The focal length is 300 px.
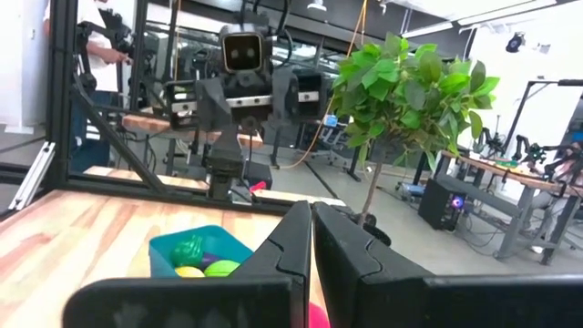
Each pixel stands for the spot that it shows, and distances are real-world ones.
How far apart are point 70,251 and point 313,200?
61.2 cm

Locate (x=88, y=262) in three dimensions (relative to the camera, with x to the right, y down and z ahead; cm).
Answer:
(-31.4, 15.5, 45.8)

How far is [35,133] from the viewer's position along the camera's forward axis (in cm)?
350.2

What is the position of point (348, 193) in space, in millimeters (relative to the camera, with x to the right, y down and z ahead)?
(731, 384, 3757)

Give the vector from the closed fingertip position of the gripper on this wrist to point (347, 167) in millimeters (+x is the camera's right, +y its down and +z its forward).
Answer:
(974, 50, 5035)

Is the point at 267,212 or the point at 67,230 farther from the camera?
the point at 267,212

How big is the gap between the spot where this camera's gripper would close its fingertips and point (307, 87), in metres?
0.232

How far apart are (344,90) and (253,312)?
1.376 ft

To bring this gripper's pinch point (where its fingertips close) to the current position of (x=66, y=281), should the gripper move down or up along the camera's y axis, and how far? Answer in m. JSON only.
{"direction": "down", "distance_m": 0.148}

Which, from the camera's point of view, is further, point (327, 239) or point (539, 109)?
point (539, 109)

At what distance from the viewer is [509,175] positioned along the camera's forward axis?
266.8 cm

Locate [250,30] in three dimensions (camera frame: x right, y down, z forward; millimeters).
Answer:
(-42, -136, 305)

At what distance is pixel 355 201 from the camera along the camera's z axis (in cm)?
351.3

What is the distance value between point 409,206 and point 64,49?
3.852 meters

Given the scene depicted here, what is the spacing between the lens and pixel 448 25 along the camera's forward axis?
4201 mm

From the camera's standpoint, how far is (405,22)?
4.172 m

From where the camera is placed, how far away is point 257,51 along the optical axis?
0.312m

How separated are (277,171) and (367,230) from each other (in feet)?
11.068

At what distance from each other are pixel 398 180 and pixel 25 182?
4.968 m

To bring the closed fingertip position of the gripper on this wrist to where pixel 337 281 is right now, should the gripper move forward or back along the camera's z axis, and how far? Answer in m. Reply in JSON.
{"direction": "back", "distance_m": 0.034}

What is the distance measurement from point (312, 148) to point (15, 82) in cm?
387.1

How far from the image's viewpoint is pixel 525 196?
2770mm

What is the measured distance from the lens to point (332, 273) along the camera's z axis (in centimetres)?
7.9

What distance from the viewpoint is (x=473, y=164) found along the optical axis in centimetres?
312.9

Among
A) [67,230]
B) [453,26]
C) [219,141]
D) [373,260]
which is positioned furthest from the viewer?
[453,26]

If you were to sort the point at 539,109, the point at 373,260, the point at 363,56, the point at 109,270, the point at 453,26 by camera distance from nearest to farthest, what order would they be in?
the point at 373,260
the point at 363,56
the point at 109,270
the point at 539,109
the point at 453,26

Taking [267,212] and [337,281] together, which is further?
[267,212]
